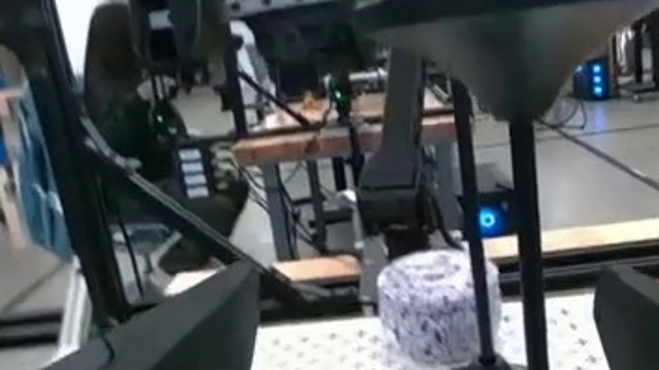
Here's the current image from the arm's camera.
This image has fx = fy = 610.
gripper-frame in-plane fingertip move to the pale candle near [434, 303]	Right 1.6 centimetres, down 9.4 centimetres.
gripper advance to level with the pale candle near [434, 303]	14.7 centimetres.
